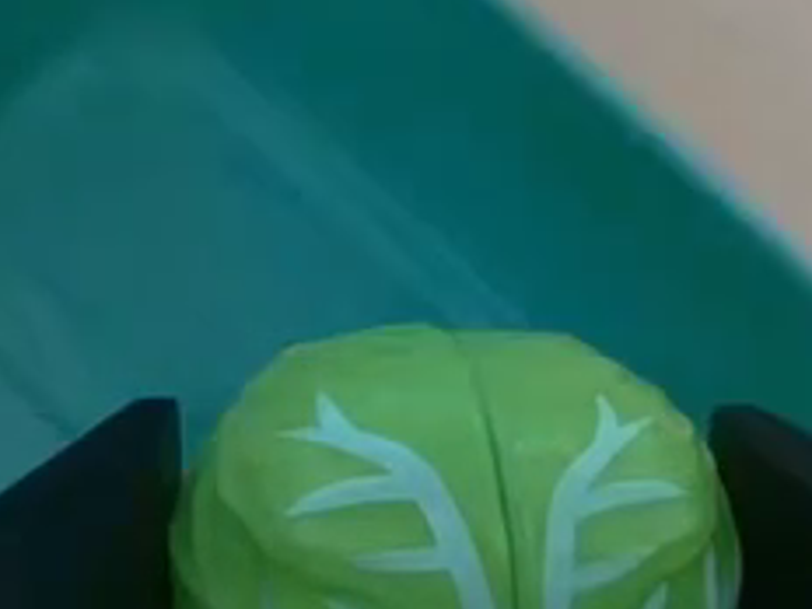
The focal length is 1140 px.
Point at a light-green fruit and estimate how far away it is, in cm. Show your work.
Pixel: (453, 544)
Endpoints: (180, 598), (733, 598)
Span in the image = 733 - 180 = 553 px
Actual span ~ 4.6 cm
Depth = focal length * actual span / span in the image = 1140 * 4.6 / 553 = 9.5 cm
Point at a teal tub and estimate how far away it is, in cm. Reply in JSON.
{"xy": [204, 138], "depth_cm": 18.1}
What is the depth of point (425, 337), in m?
0.10
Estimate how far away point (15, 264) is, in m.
0.17
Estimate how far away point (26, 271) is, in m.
0.17
